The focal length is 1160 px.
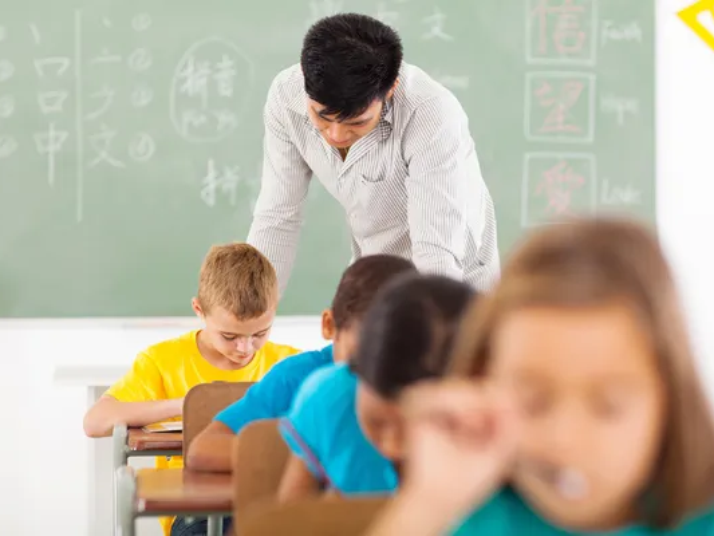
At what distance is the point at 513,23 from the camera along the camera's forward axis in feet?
14.4

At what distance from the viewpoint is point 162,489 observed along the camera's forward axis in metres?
2.22

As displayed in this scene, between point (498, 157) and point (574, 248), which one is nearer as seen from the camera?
point (574, 248)

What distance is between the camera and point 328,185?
315cm

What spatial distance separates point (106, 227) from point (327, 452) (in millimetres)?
2727

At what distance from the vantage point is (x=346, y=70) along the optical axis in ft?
8.05

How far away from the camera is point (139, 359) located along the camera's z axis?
3.32 meters

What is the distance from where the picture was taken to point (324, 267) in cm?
431

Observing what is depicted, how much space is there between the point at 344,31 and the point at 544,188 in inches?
81.9

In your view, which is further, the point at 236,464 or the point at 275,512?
the point at 236,464

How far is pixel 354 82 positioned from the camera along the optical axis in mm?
2463

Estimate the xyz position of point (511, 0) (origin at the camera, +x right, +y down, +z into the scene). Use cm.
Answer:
(58, -101, 440)

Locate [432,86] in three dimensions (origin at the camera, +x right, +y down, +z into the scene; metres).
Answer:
(0.19, -0.45, 2.88)

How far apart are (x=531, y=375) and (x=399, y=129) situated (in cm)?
210

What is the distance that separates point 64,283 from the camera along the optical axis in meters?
4.11

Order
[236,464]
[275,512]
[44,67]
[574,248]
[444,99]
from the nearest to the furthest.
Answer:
1. [574,248]
2. [275,512]
3. [236,464]
4. [444,99]
5. [44,67]

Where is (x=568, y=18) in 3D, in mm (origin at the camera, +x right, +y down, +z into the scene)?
(809, -955, 4438)

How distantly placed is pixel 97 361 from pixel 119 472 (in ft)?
6.44

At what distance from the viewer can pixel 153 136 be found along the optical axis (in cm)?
418

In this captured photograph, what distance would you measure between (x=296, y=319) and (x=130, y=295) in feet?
1.98

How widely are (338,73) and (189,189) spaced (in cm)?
185

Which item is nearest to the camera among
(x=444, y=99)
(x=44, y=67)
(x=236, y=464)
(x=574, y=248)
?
(x=574, y=248)

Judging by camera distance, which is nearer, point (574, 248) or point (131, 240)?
point (574, 248)
